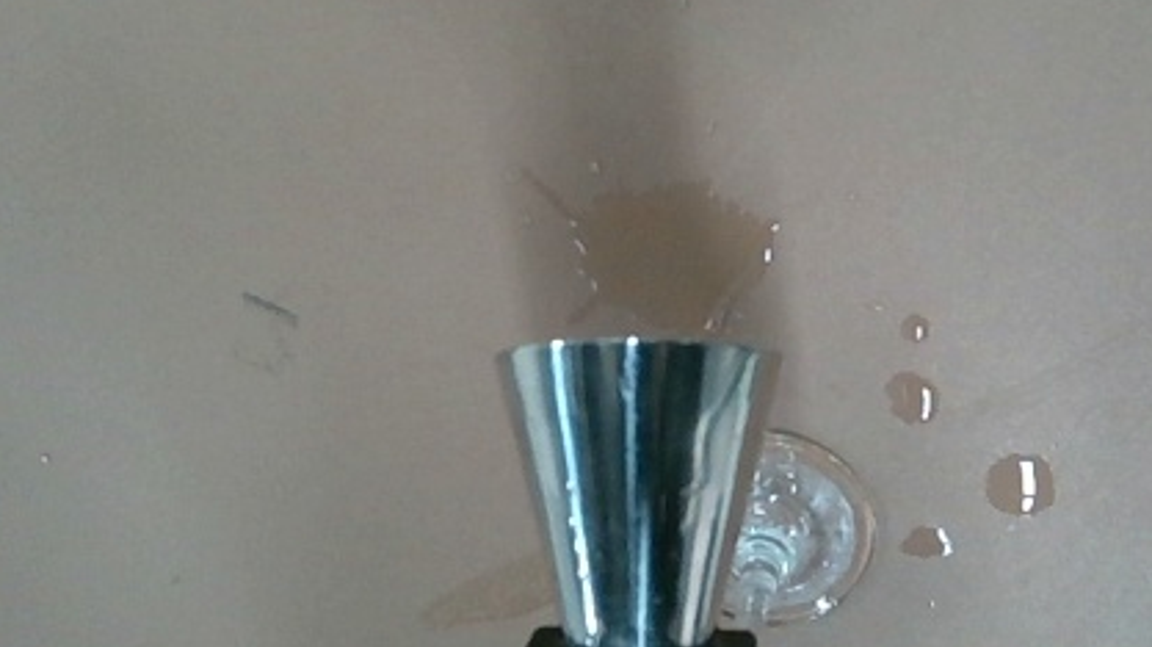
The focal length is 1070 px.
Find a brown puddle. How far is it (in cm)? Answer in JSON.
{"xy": [672, 255], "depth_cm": 32.4}
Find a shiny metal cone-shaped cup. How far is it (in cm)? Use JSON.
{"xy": [639, 429], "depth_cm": 13.3}
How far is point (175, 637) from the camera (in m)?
0.40
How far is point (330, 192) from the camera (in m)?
0.33
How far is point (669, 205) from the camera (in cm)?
31.9
